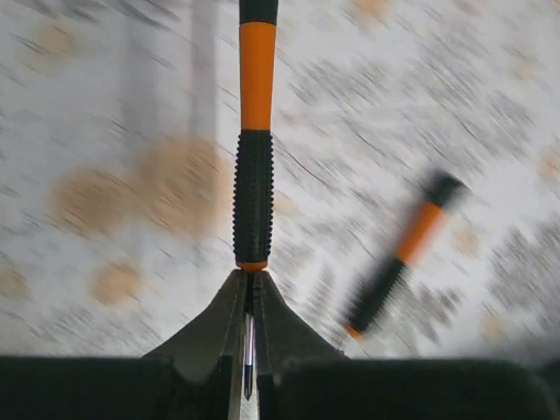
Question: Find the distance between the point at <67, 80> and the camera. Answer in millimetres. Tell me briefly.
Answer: 171 millimeters or so.

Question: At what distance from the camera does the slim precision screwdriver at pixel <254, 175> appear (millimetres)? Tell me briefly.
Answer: Maybe 133 millimeters.

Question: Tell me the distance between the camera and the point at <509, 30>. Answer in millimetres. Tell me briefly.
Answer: Estimated at 215 millimeters.

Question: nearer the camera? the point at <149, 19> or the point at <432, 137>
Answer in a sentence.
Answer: The point at <149, 19> is nearer.

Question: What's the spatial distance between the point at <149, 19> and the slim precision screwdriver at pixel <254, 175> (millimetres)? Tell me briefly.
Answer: Close to 91 millimeters.

